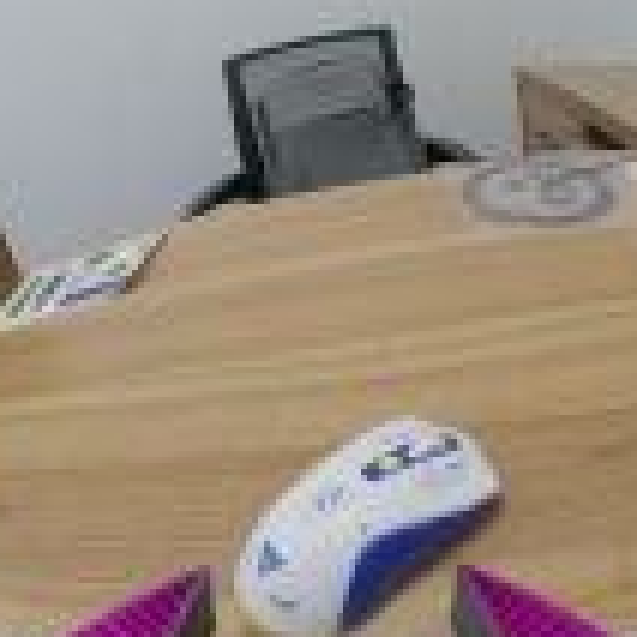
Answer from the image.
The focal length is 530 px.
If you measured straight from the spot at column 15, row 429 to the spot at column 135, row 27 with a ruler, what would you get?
154.3 cm
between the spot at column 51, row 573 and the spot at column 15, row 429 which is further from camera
the spot at column 15, row 429
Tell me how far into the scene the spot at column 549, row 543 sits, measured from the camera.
20.0 cm
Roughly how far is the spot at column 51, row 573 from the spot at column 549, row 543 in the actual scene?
25.9 cm
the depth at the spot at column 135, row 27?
144.2 cm
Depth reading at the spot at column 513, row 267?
39.2 cm
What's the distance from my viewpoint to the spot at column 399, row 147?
109.5 cm
